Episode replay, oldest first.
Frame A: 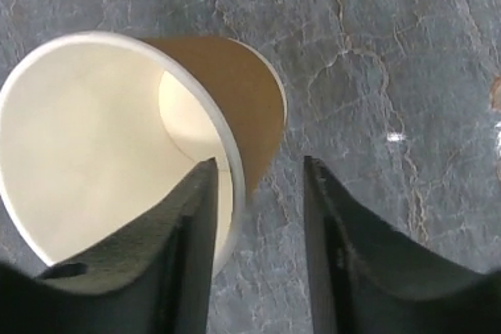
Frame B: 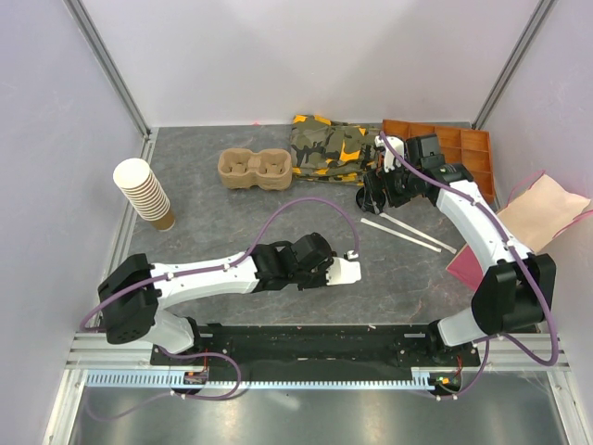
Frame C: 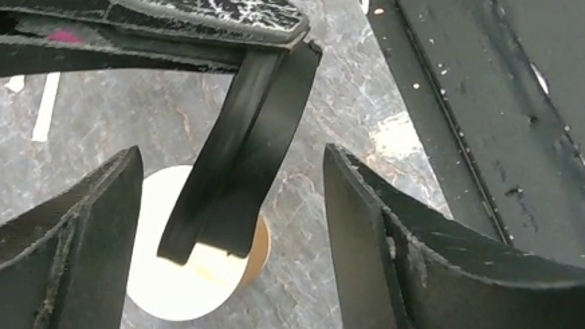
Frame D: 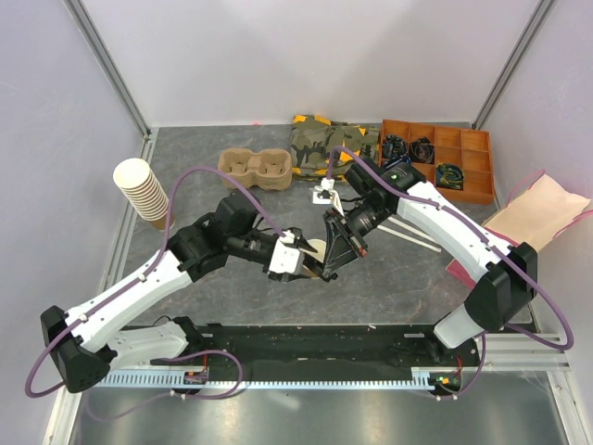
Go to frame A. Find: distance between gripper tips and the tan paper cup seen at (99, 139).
7.7 cm

